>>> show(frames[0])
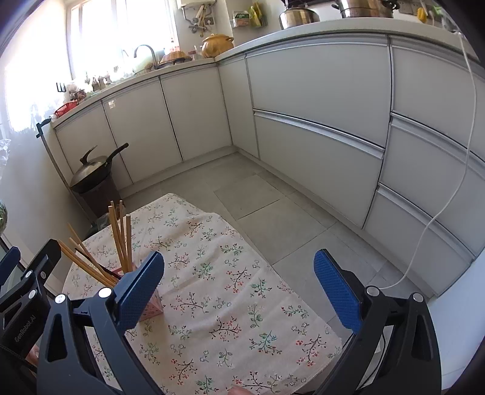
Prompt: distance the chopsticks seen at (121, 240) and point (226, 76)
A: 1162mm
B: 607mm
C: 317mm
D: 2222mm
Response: A

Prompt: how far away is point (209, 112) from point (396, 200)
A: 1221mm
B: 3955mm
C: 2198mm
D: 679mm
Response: A

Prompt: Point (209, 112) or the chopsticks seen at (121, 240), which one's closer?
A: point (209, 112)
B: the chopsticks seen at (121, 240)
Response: B

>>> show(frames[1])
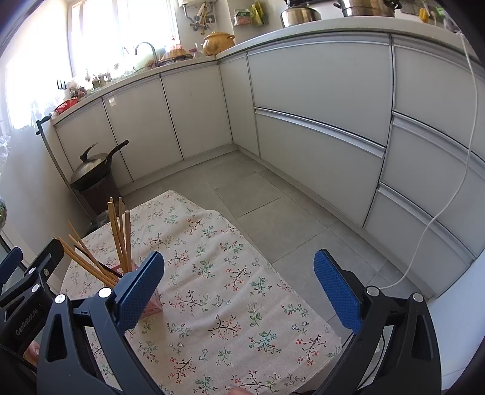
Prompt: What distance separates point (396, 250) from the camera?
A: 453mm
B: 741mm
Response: A

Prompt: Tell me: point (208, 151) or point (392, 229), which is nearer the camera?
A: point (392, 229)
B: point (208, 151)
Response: A

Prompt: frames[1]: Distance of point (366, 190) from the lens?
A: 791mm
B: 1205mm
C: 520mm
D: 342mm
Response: C

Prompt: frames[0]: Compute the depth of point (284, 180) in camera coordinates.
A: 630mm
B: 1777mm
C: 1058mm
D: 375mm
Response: C

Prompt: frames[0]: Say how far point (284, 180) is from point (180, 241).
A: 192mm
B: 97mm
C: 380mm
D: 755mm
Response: D

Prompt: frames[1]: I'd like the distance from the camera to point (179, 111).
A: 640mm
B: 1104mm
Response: B

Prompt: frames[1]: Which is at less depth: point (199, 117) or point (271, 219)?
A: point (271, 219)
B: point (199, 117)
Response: A

